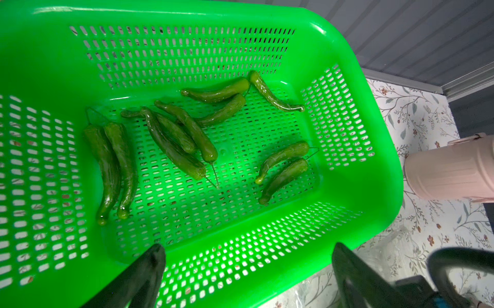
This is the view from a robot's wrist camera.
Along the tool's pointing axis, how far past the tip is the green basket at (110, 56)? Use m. 0.144 meters or so.
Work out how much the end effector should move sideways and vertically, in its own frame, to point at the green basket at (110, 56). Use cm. Move 14.3 centimeters to the left and 9.2 centimeters up.
